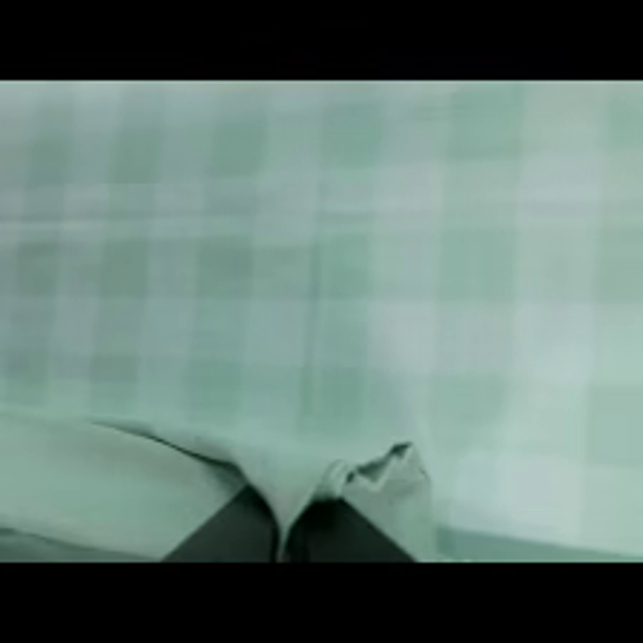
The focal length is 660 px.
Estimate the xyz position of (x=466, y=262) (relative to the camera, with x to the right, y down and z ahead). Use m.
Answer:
(0.109, -0.055, 0.383)

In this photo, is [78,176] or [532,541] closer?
[532,541]

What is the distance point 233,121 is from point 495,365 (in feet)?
0.788

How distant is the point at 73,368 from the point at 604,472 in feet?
1.139

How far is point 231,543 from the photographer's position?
0.449 ft

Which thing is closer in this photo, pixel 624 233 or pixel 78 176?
pixel 624 233

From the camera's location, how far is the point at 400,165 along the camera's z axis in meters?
0.402

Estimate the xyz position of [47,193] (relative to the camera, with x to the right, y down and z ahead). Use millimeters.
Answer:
(-176, -124, 499)

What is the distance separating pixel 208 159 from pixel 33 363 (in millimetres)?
197

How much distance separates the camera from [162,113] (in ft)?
1.544

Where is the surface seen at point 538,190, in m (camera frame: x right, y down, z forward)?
(0.146, -0.094, 0.371)

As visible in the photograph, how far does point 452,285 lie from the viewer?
38.5 cm

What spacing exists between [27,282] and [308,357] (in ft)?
0.757

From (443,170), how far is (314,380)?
147 mm

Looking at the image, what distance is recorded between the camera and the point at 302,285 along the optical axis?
0.420 metres

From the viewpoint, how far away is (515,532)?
0.357 m

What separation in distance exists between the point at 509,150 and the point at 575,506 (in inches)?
7.91

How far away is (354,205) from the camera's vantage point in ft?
1.352

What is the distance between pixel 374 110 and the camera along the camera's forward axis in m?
0.410

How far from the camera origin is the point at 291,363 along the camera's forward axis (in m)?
0.415
